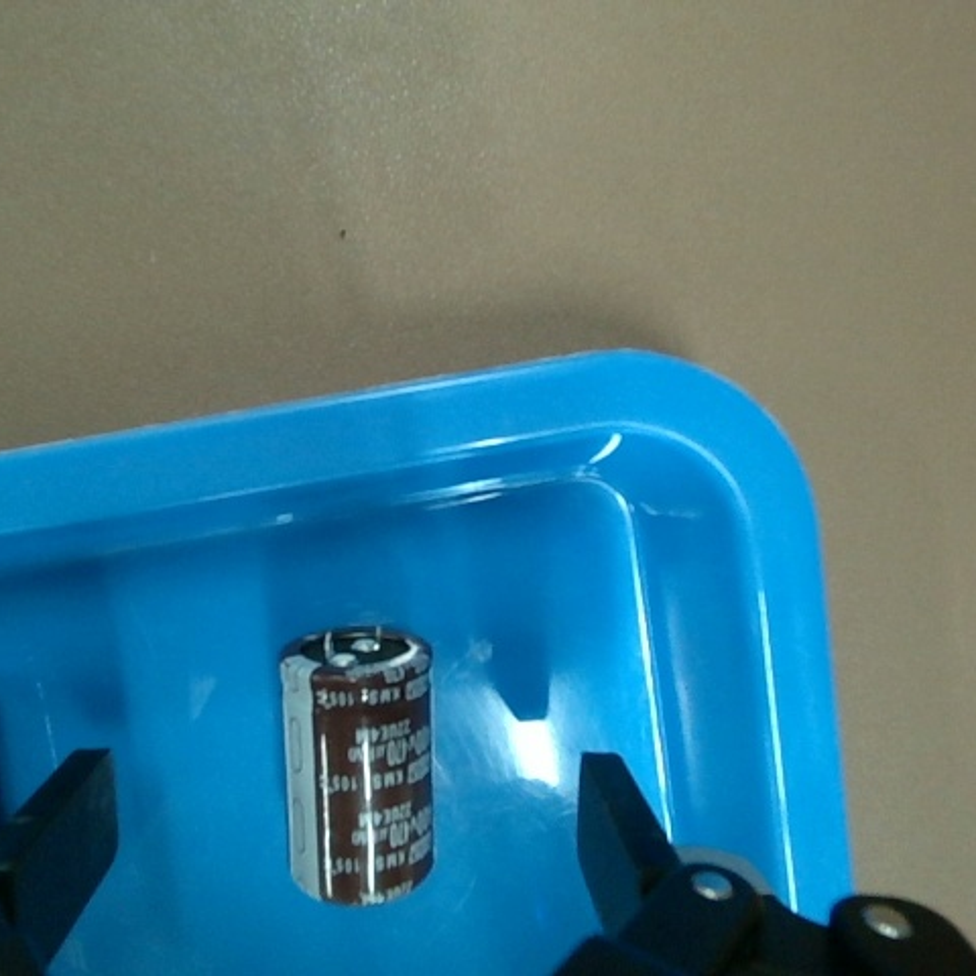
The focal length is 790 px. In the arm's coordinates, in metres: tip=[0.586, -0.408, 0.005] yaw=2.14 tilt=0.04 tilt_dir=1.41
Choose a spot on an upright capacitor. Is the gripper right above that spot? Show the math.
Upright capacitor: at (356, 765)
Going straight down, the gripper lands at: (347, 794)
Offset right in the image: about 0.003 m
Offset up in the image: about 0.014 m
Image right, in the arm's axes = (cos(yaw), sin(yaw)) = (cos(2.14), sin(2.14)) = (-0.539, 0.842)
Image up, in the arm's axes = (-sin(yaw), cos(yaw)) = (-0.842, -0.539)
Move = offset right * image right + offset up * image up = 0.003 * (-0.539, 0.842) + 0.014 * (-0.842, -0.539) = (-0.013, -0.005) m
New position = tip + move = (0.586, -0.408) + (-0.013, -0.005) = (0.573, -0.413) m
Distance to move = sqrt((-0.013)^2 + (-0.005)^2) = 0.014 m
Lined up (within 0.02 m)? 0.014 < 0.02, so yes
